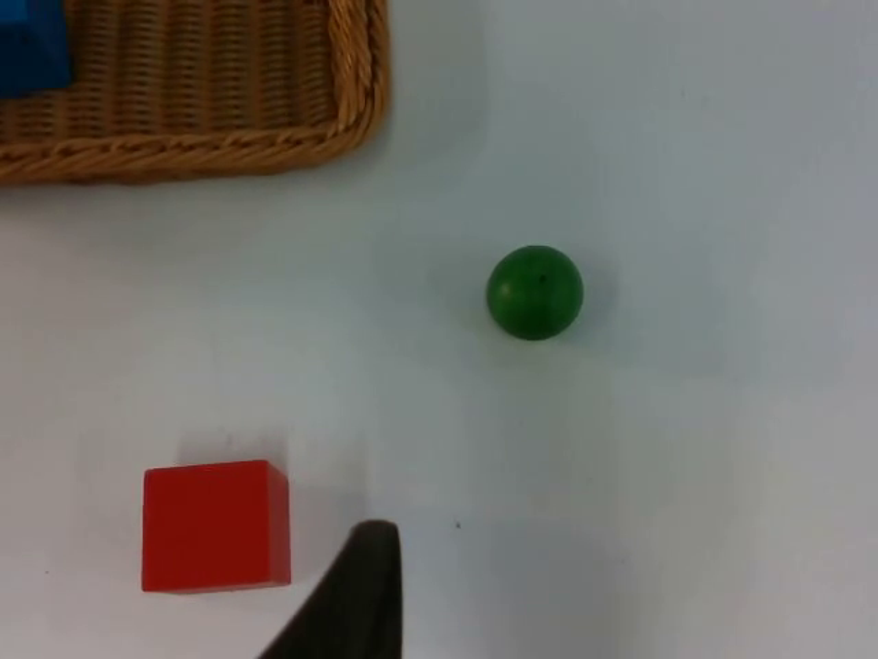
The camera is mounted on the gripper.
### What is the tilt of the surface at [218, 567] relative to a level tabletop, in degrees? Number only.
3

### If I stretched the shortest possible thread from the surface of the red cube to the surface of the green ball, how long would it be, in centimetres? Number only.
11.8

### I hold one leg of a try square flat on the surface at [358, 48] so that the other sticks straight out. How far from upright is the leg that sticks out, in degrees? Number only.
54

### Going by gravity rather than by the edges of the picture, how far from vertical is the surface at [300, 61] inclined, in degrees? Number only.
90

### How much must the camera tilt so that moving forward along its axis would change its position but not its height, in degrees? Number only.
70

